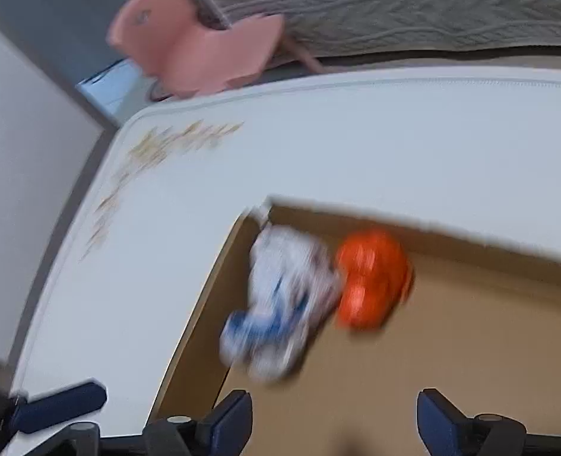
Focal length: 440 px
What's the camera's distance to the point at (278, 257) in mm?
Depth: 267 mm.
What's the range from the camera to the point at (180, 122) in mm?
Its depth is about 471 mm.
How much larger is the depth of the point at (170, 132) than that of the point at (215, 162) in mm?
by 65 mm
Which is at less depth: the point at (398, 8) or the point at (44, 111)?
Pretty sure it's the point at (398, 8).
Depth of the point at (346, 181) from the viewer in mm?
The depth is 321 mm.
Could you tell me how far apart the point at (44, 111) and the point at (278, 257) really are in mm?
They're about 918 mm apart.
